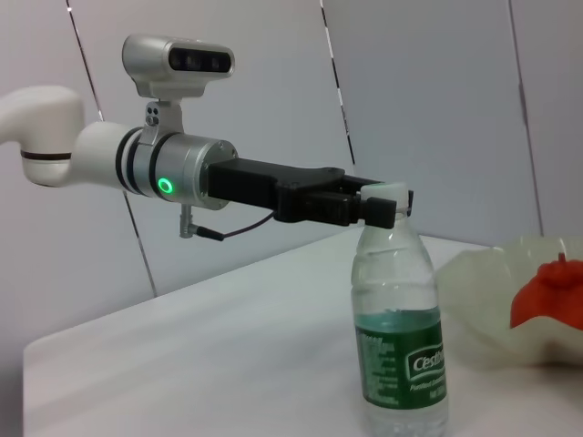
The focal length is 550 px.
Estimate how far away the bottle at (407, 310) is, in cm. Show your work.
Real size ≈ 5.5 cm
Edge pixels: (354, 316), (438, 307)
Size in the image = √((438 - 354)² + (316 - 307)²) = 84 px
Distance from the camera = focal length × real size / size in the image = 550 × 5.5 / 84 = 36.0 cm
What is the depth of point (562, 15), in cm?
56.7
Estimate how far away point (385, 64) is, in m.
0.85
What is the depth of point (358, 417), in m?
0.43
